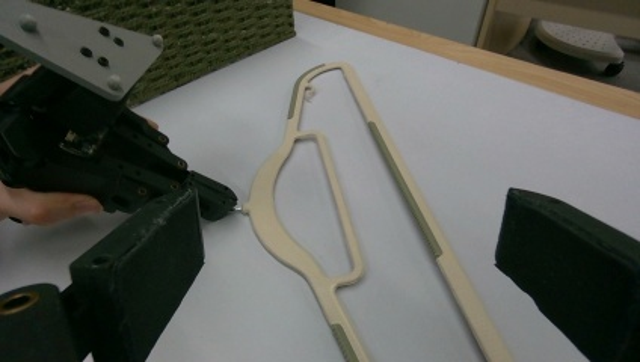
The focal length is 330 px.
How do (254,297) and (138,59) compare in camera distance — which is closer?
(138,59)

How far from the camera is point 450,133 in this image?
301 mm

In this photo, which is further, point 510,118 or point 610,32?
point 610,32

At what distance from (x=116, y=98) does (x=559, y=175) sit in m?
0.305

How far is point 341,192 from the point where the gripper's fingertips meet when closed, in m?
0.146

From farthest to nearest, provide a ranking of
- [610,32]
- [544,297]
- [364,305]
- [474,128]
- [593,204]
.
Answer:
[610,32], [474,128], [593,204], [364,305], [544,297]

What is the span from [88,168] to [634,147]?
407 millimetres

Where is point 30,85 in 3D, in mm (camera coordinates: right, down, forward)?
(-143, -48, 162)

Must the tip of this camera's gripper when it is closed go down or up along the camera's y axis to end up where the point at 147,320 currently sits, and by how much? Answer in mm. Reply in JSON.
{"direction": "down", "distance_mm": 21}

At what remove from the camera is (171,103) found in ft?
1.196

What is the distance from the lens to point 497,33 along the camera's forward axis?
4.604 ft

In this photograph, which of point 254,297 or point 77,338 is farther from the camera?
point 254,297

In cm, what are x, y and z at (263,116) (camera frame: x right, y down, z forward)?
(-5.7, -6.5, 33.6)

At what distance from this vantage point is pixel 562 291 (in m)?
0.075

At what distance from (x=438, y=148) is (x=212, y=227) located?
200mm

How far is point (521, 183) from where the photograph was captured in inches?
10.00

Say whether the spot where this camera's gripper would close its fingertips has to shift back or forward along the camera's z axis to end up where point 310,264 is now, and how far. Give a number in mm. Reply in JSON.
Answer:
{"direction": "forward", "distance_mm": 100}

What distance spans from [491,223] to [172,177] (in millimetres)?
224

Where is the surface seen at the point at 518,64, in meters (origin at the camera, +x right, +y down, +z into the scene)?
(0.258, -0.152, 0.423)

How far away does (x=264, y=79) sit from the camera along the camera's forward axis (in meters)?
0.390

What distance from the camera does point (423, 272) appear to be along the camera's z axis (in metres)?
0.208

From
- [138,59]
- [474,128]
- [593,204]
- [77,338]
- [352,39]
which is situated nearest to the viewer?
[77,338]

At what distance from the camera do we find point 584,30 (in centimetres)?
151.4

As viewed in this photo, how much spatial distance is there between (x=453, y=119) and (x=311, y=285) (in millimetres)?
214

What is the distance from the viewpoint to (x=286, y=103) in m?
0.351

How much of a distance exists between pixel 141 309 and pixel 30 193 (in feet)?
0.561

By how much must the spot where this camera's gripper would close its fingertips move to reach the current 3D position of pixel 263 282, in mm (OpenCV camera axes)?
(-45, 59, 97)
